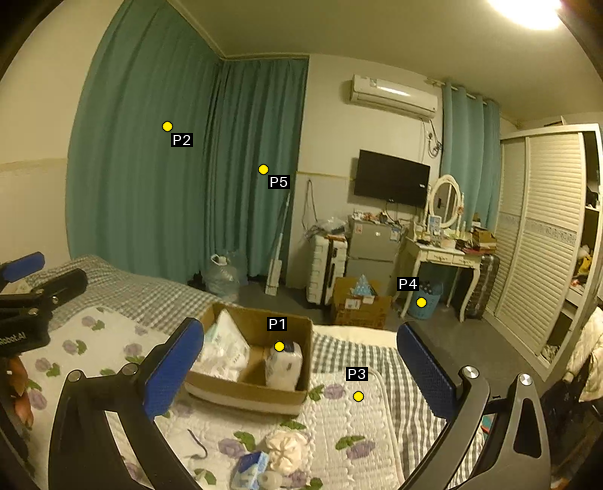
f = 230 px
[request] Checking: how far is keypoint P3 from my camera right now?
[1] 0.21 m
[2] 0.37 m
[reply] 2
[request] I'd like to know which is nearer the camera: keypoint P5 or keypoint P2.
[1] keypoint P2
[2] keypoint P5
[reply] 1
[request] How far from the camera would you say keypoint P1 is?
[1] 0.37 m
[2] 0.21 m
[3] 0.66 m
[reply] 1
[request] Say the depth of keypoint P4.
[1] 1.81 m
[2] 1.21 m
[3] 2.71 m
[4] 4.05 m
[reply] 1
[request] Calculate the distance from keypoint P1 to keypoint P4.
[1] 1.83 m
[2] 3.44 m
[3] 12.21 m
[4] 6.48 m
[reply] 1
